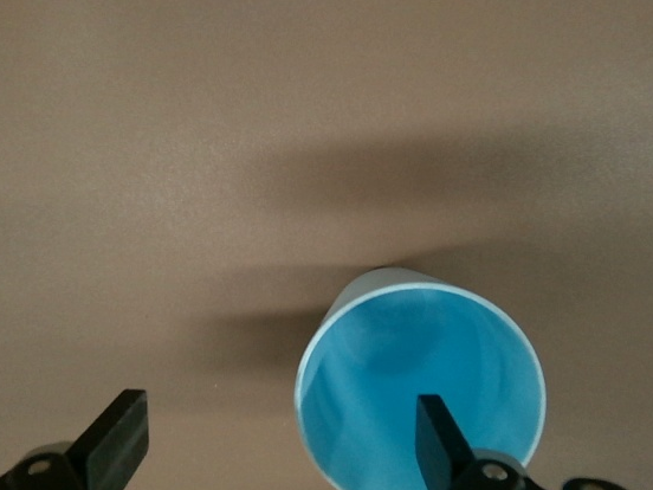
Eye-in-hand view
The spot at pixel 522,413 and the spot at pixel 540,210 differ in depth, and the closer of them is the spot at pixel 522,413.
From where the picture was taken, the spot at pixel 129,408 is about 0.135 m away.
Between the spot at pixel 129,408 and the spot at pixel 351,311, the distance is 0.111 m.
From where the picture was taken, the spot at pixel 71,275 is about 0.221 m away.
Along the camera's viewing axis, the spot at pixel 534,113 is 0.207 m out.
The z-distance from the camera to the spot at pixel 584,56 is 0.203 m.
